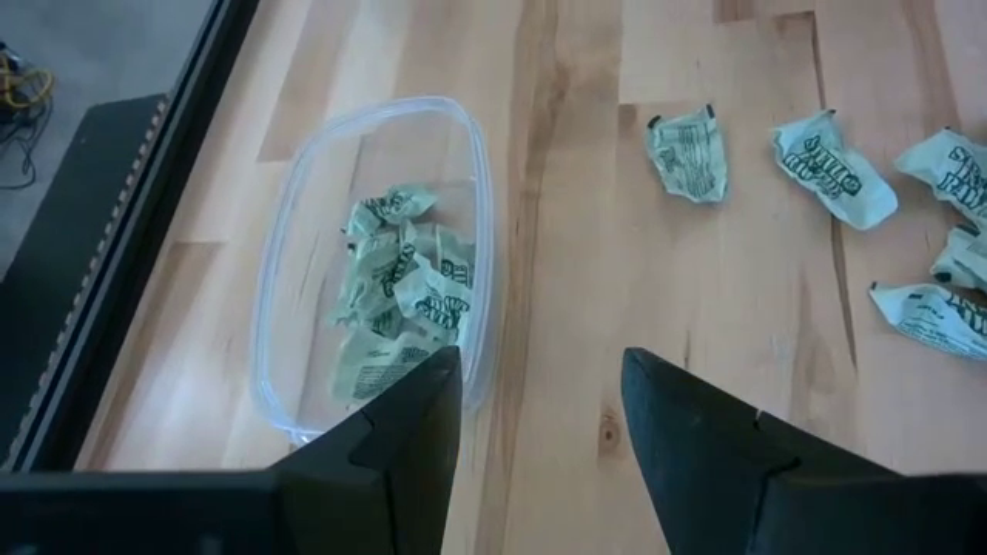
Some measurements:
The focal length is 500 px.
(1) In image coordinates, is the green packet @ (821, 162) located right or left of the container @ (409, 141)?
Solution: Right
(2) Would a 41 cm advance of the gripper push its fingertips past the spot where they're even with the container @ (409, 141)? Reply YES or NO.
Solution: YES
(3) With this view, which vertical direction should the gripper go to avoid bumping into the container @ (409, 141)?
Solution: Down
